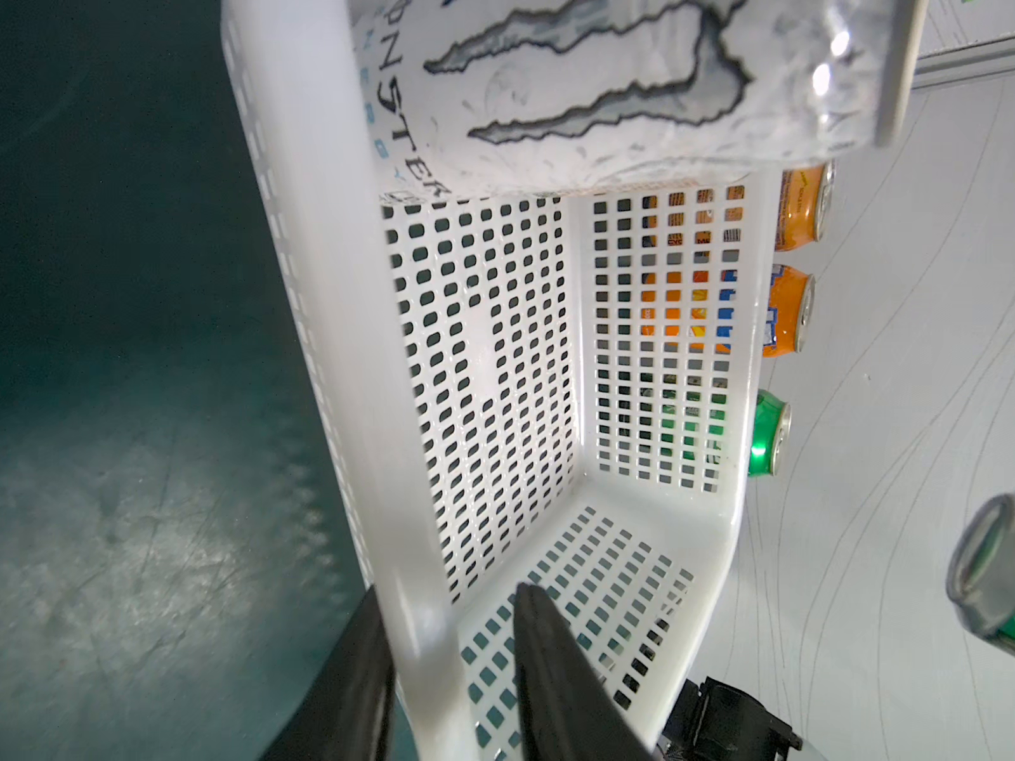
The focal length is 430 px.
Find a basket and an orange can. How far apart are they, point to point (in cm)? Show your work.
Basket: pixel (530, 342), depth: about 25.1 cm
Orange can: pixel (792, 286), depth: about 29.1 cm
Difference in the image plane: about 19.0 cm
Depth difference = 29.1 - 25.1 = 4.0 cm
Straight-line distance = sqrt(difference in the image plane^2 + depth difference^2) = sqrt(19.0^2 + 4.0^2) = 19.4 cm
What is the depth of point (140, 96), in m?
0.115
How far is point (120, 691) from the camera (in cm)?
13.4
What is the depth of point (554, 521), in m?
0.305
